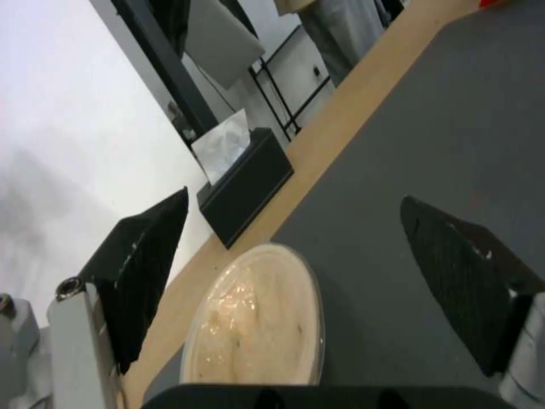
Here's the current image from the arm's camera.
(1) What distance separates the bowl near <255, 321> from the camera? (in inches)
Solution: 13.5 in
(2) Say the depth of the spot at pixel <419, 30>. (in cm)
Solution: 65.4 cm
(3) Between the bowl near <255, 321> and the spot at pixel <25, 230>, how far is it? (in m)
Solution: 0.612 m
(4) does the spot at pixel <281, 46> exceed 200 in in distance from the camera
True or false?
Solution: false
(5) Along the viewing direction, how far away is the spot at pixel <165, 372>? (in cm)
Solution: 45.8 cm
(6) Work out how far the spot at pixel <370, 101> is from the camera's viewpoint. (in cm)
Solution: 58.9 cm
